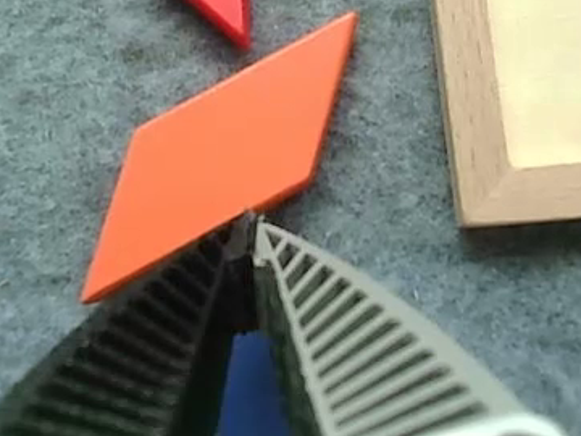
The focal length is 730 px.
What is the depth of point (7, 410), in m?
0.08
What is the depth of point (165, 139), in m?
0.14
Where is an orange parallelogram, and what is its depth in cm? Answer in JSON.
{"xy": [236, 149], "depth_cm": 13.8}
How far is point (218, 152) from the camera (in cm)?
13.8
